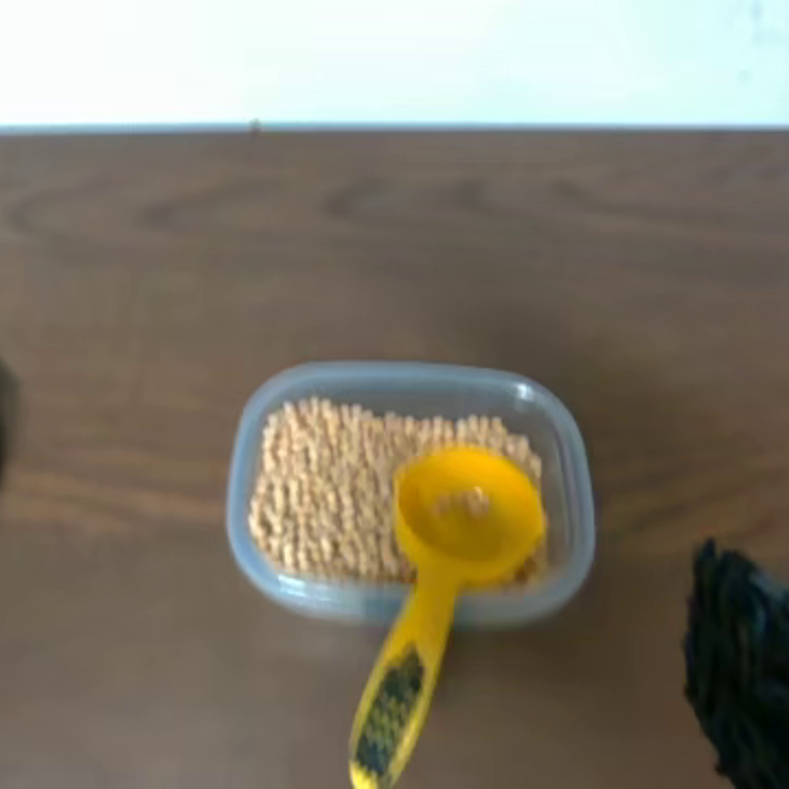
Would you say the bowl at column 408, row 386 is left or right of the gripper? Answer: right
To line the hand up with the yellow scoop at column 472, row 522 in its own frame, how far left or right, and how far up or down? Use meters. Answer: 0.076 to the right / 0.123 down
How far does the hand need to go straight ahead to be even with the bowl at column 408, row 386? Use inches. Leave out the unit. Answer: 9.7
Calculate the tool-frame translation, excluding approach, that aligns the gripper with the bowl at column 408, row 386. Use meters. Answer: 0.048 to the right / 0.072 down
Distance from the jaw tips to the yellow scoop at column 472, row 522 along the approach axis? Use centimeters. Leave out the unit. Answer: 20.6
